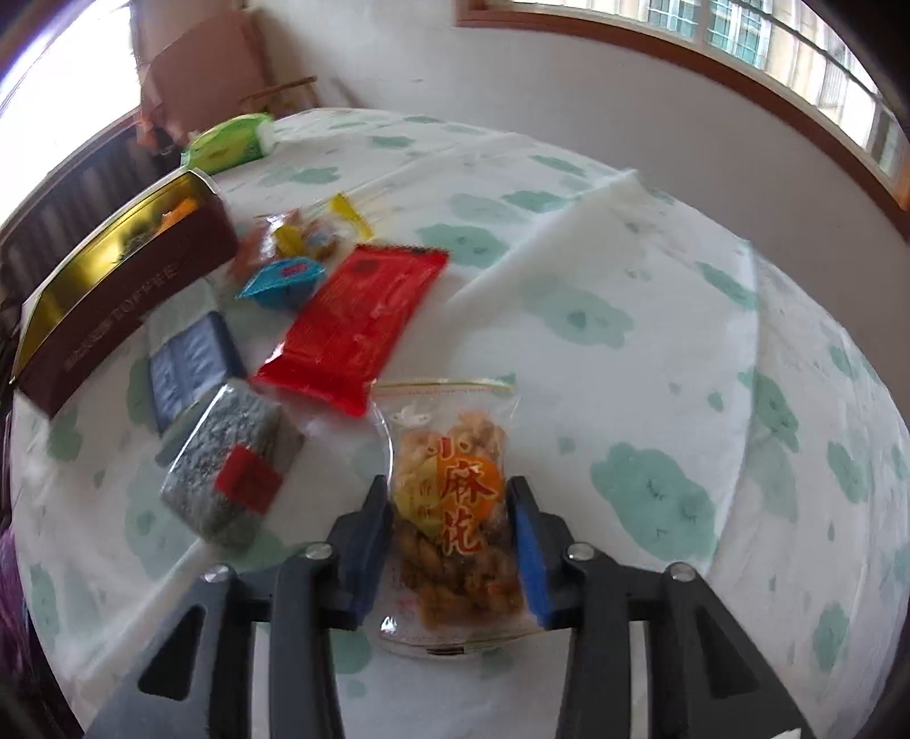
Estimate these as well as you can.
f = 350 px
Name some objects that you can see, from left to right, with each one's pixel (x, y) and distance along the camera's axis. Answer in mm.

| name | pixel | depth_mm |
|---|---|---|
| blue candy wrapper | [197, 360] | 143 |
| green plastic package | [232, 142] | 315 |
| blue candy wrapper | [288, 283] | 149 |
| red snack package | [342, 340] | 150 |

